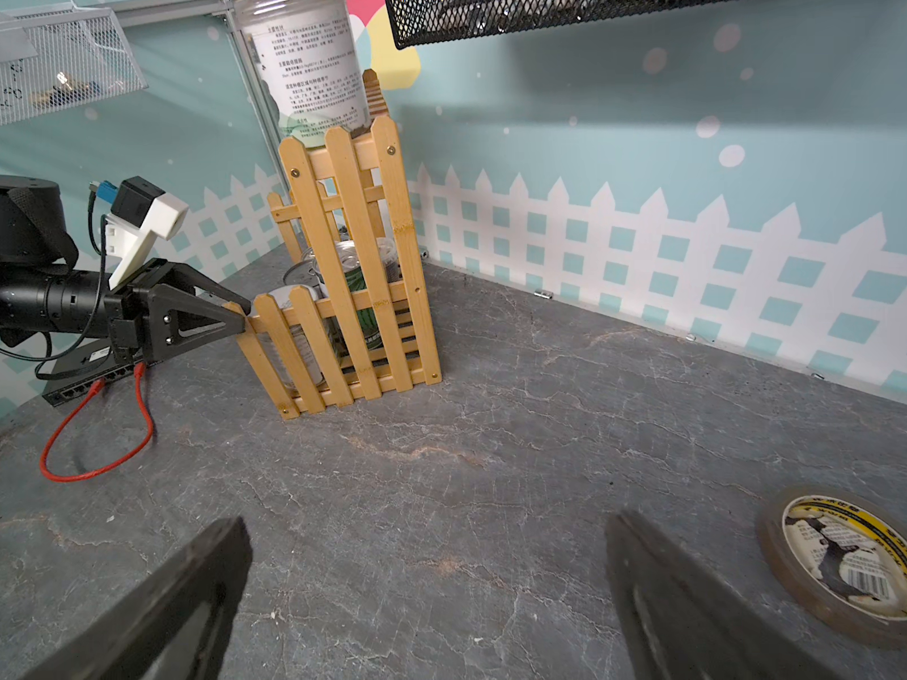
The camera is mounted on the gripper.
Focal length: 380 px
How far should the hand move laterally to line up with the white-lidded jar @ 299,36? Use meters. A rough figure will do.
About 0.10 m left.
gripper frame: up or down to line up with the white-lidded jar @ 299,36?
Move the gripper up.
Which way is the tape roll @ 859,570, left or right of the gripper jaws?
For the tape roll @ 859,570, it's right.
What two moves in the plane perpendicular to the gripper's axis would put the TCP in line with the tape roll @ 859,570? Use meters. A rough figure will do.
You'd move 0.32 m right and 0.19 m down.
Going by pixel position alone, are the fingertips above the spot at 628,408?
No.
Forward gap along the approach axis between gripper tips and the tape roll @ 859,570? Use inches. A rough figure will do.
Estimated 5 in.
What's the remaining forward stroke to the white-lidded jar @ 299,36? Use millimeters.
That'd be 286 mm.
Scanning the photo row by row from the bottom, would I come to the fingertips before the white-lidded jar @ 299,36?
Yes.
